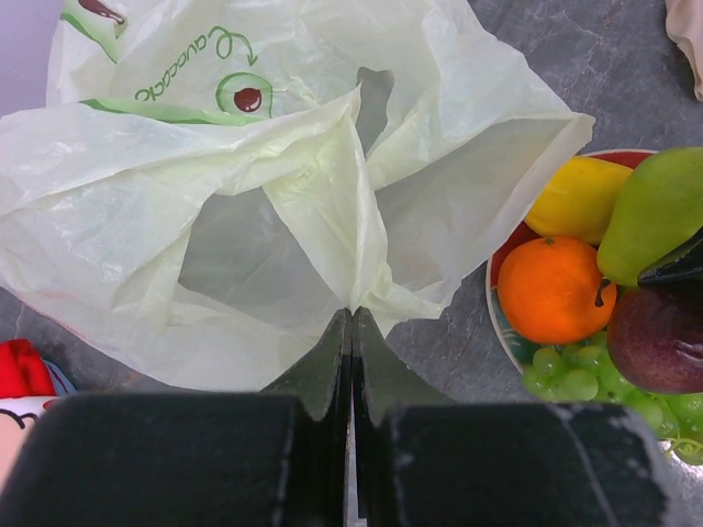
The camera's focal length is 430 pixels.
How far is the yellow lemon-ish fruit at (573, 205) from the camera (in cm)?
30.9
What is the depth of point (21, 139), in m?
0.18
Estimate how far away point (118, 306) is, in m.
0.19
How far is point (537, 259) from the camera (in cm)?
28.1
